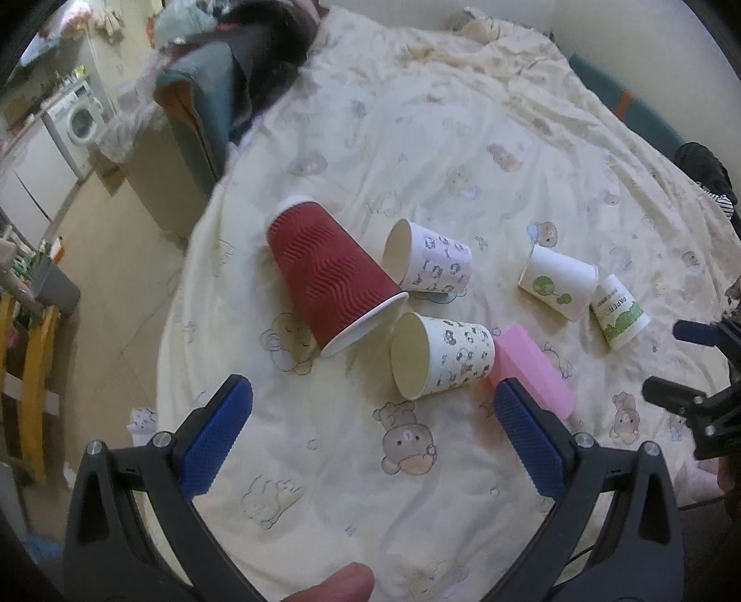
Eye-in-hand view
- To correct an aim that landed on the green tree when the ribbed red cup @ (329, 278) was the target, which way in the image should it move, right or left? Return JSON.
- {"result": "left"}
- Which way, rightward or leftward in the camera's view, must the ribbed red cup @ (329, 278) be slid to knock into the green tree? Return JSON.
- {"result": "rightward"}
